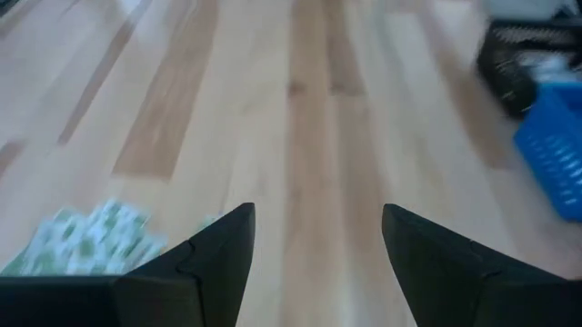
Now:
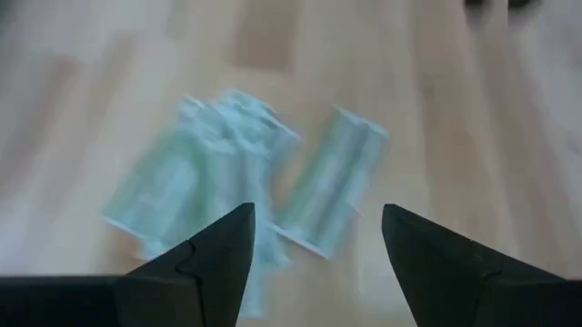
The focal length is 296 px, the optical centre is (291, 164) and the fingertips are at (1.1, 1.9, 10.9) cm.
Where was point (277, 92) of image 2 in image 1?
[153, 199]
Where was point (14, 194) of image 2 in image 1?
out of view
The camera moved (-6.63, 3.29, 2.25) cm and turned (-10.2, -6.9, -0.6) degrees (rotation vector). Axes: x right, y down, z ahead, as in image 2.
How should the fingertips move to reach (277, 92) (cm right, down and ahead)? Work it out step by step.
Same point in image 1: (153, 199)
Lens distortion: small
Without the rotation = (153, 199) rotated by (10.2, 6.9, 0.6) degrees = (195, 144)
Disparity in x = 195 - 277 = -82 px
Pixels from centre = 195 - 291 = -96 px
Depth = (focal length × move right - pixels from centre × move ahead) / disparity = (296 × (-6.63) - (-96) × 2.25) / (-82) = (-1962.48 - (-216)) / (-82) = -1746.48 / (-82) = 21.3 cm
Right of the camera = (x - centre x) × depth / focal length = (277 - 291) × 21.3 / 296 = -1.0 cm
Down from the camera = (y - centre y) × depth / focal length = (92 - 164) × 21.3 / 296 = -5.2 cm
From the fingertips = (right, down, depth) - fingertips = (-1.0, -5.2, 21.3) - (1.1, 1.9, 10.9) = (-2.1, -7.1, 10.4) cm
Between the fingers? no
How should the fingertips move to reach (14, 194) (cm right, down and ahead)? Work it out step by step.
Same point in image 1: out of view, so can't triangulate
Depth ≈ 17.7 cm
Right of the camera ≈ -16.8 cm
Down from the camera ≈ 1.8 cm
From the fingertips = (right, down, depth) - fingertips = (-16.8, 1.8, 17.7) - (1.1, 1.9, 10.9) = (-17.9, -0.1, 6.8) cm
Between the fingers? no
